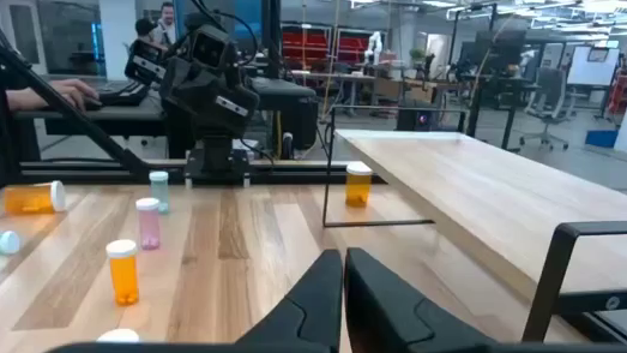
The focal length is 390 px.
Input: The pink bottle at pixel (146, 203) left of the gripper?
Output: Yes.
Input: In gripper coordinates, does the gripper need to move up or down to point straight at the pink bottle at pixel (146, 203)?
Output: For pointing at the pink bottle at pixel (146, 203), the required vertical shift in the gripper's own frame is down.
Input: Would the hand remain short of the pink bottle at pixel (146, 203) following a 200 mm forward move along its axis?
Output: Yes.
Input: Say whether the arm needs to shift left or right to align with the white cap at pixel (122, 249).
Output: Relative to my fingers, the white cap at pixel (122, 249) is on my left.
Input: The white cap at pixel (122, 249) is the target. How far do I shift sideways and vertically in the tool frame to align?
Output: The sideways and vertical offset from the gripper's axis to the white cap at pixel (122, 249) is 18.6 cm to the left and 11.7 cm down.
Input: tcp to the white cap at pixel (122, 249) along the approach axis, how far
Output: The remaining forward travel before the fingers are even with the white cap at pixel (122, 249) is 23.0 cm.
